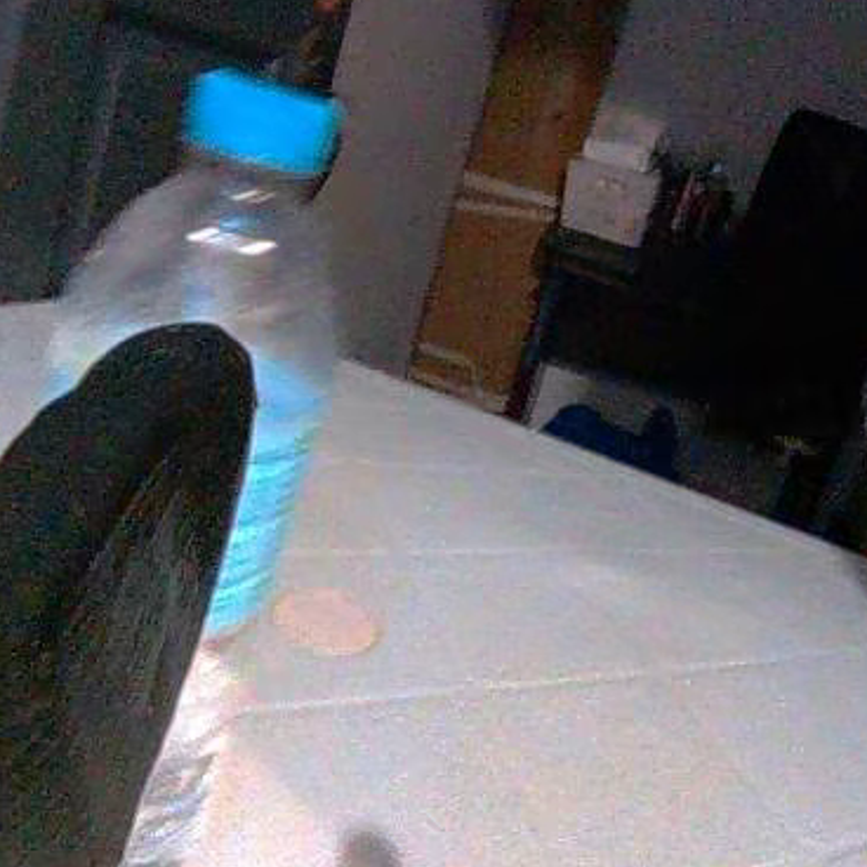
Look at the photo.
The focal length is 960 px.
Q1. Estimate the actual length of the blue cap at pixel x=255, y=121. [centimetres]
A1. About 3.5 centimetres

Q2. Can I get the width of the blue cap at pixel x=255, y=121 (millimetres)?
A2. About 18 millimetres

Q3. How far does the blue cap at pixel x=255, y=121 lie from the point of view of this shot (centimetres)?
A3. About 22.0 centimetres

